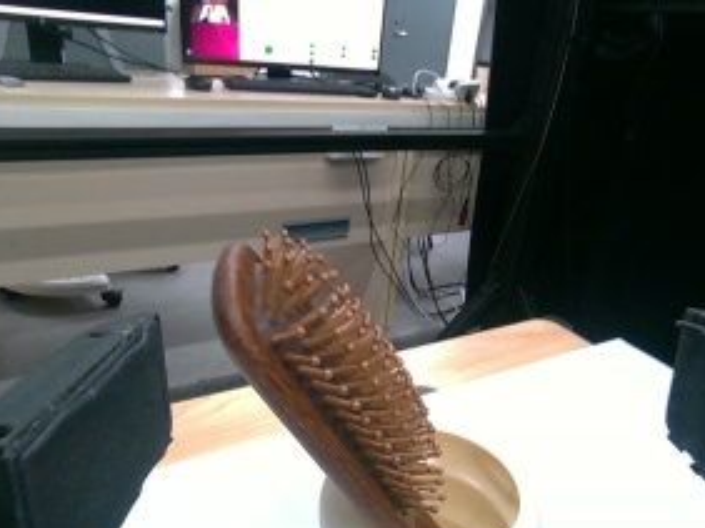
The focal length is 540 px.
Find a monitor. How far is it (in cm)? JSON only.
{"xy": [283, 36], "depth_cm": 158.8}
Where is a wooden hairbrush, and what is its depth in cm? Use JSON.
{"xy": [321, 366], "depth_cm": 17.2}
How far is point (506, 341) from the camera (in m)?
0.602
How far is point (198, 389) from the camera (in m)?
1.451
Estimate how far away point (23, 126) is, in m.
1.065
